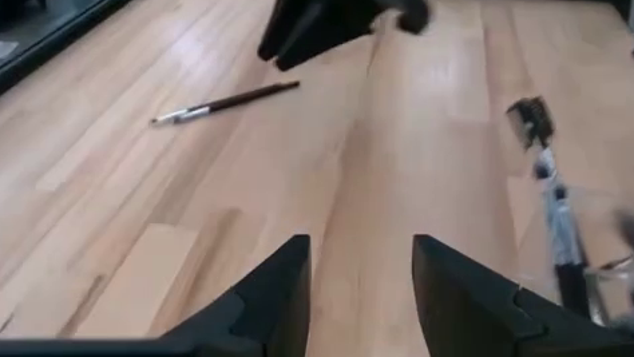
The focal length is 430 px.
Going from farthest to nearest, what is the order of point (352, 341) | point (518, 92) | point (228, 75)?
point (228, 75)
point (518, 92)
point (352, 341)

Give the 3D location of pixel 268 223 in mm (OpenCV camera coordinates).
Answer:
(-37, 35, 333)

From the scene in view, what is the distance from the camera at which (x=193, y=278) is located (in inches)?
11.71

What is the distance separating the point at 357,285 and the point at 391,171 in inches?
4.73

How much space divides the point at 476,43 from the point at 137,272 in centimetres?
48.1

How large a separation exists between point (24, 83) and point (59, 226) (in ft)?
0.83

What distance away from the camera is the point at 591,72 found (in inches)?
19.54

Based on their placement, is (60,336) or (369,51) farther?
(369,51)

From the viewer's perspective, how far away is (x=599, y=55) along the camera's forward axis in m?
0.53

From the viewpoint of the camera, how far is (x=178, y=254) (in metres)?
0.31

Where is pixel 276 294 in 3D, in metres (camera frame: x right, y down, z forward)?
(-0.007, 0.020, 0.073)

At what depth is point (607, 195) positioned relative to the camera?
34.9cm

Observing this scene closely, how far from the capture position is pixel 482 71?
0.50 m

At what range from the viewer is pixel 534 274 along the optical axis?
295 mm

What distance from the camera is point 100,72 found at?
51.0 cm

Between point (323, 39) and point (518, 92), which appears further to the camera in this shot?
point (518, 92)

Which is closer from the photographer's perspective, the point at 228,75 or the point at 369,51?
the point at 228,75

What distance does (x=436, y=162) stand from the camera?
38.3cm

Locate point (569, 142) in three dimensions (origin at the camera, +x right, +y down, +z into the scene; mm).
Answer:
(238, -34, 402)

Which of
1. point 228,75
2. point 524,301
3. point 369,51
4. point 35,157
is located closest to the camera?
point 524,301

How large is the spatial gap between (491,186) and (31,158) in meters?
0.41

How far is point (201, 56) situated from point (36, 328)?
1.184ft

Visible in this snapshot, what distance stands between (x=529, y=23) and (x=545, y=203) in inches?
19.51
